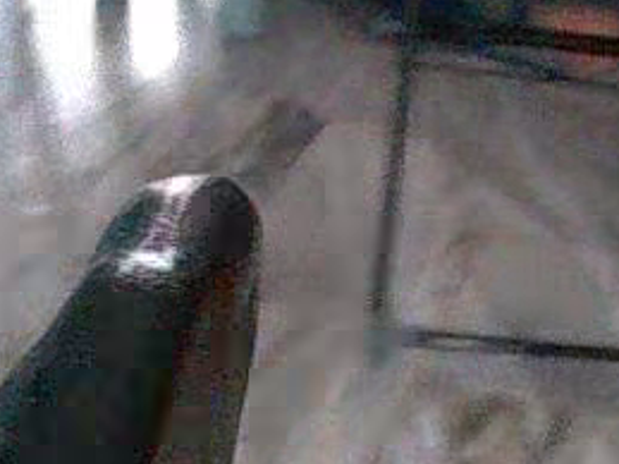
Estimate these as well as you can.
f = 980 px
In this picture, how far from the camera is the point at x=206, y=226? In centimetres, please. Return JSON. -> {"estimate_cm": 8.9}
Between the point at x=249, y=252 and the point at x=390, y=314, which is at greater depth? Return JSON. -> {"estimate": "point at x=390, y=314"}
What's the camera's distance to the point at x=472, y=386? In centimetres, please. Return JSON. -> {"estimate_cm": 112.1}
